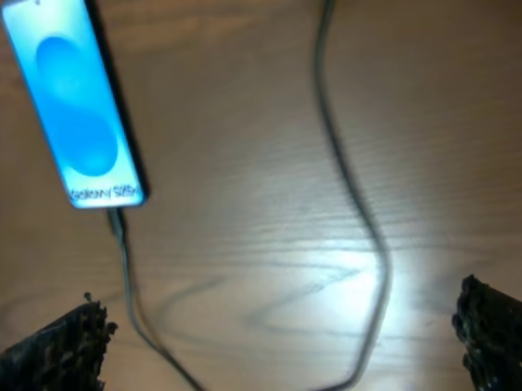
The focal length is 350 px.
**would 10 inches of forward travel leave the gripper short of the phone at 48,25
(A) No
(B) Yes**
A

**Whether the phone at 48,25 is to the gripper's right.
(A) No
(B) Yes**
A

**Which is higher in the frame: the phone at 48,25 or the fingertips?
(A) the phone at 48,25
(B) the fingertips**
A

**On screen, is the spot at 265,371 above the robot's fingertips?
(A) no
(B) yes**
A

